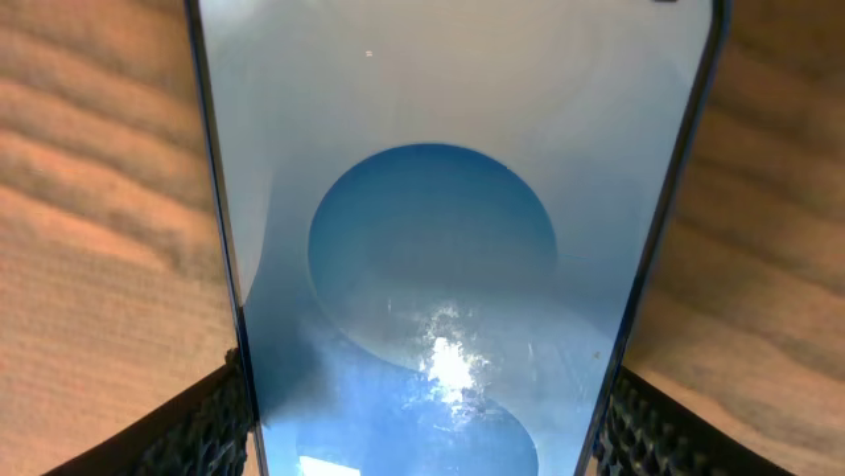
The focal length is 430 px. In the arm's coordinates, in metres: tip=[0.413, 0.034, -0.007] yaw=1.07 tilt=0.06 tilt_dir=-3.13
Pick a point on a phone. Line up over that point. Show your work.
Phone: at (450, 136)
Going straight down, the gripper lands at: (421, 390)
Gap right in the image ≈ 0.004 m
Gap up in the image ≈ 0.057 m
Image right, in the arm's axes = (cos(yaw), sin(yaw)) = (cos(1.07), sin(1.07)) = (0.480, 0.877)
Image up, in the arm's axes = (-sin(yaw), cos(yaw)) = (-0.877, 0.480)
Move = gap right × image right + gap up × image up = 0.004 × (0.480, 0.877) + 0.057 × (-0.877, 0.480) = (-0.048, 0.031) m
Target = tip + move = (0.413, 0.034) + (-0.048, 0.031) = (0.365, 0.065) m
Distance to move = √((-0.048)² + 0.031²) = 0.057 m
Lined up before moving (within 0.02 m)? 0.057 ≥ 0.02, so no
